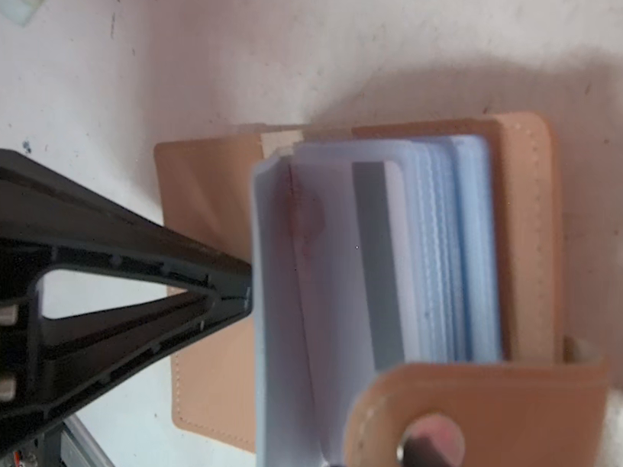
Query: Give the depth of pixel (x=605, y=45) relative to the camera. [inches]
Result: 3.6 in
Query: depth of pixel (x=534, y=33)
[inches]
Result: 4.0 in
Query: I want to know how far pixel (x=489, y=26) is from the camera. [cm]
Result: 10.7 cm
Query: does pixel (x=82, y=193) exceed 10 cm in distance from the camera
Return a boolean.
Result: True
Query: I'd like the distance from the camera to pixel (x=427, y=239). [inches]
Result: 4.1 in
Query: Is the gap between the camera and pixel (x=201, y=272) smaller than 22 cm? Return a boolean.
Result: True
